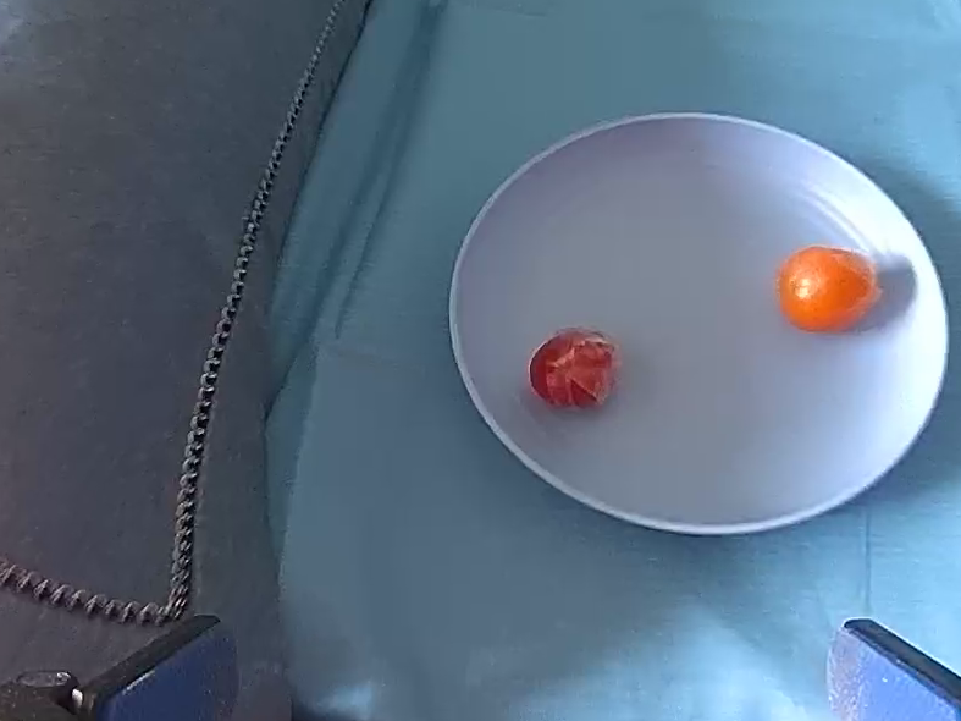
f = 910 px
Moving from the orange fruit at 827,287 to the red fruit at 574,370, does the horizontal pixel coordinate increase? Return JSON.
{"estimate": "no"}
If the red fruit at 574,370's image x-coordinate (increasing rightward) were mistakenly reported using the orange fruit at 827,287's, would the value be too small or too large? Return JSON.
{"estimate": "too large"}
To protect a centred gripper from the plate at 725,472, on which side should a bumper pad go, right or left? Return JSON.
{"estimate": "right"}
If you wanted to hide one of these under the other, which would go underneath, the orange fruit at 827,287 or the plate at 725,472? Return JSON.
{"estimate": "the orange fruit"}
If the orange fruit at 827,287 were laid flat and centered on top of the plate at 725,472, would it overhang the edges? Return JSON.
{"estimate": "no"}
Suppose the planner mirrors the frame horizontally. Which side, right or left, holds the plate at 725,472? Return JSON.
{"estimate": "left"}
